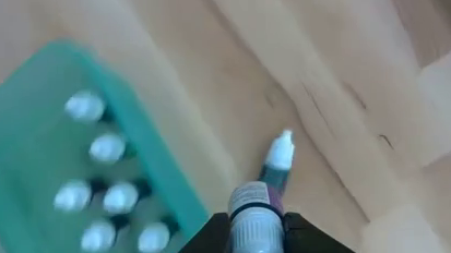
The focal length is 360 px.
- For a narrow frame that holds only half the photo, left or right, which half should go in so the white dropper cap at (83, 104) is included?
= left
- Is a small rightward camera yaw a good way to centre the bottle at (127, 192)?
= no
